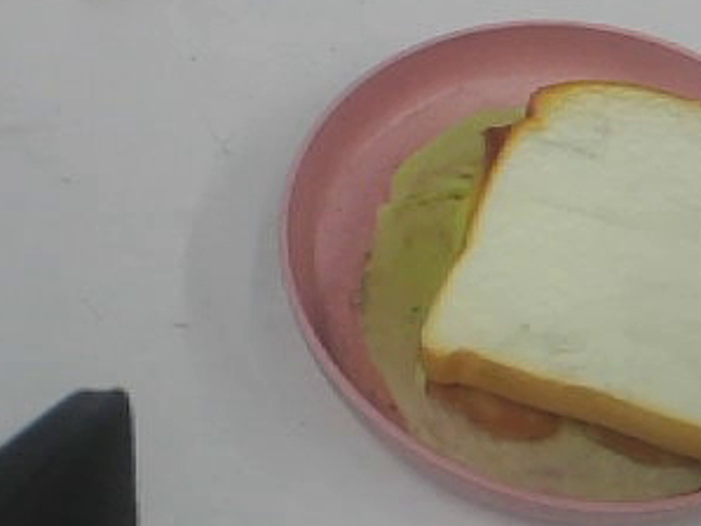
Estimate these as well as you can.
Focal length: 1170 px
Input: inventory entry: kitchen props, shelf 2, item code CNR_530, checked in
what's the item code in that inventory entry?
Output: CNR_530
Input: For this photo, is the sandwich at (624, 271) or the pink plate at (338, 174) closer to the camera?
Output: The sandwich
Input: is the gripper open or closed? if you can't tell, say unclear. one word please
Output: unclear
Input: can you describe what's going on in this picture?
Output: a pink plate sits on a pale, slightly marked surface, with a sandwich made of white bread on it. something green and some reddish-orange round slices show beneath the bread. a dark piece, likely part of the gripper, pokes in at the bottom left corner.
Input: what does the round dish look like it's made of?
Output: plastic, by the look of it
